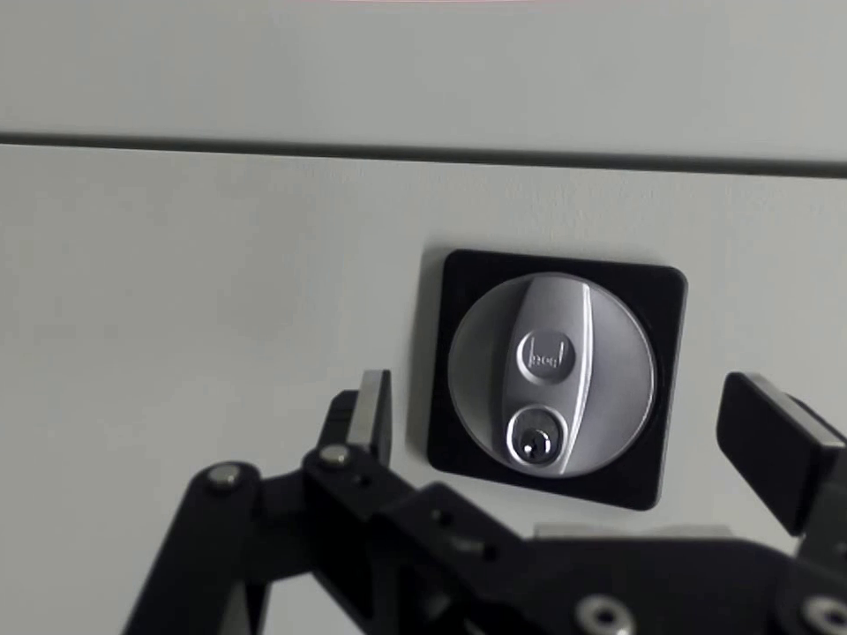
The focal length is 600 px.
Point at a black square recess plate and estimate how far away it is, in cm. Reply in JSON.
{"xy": [648, 285], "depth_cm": 20.9}
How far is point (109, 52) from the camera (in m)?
0.282
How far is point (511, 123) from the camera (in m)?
0.229
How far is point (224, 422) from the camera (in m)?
0.268
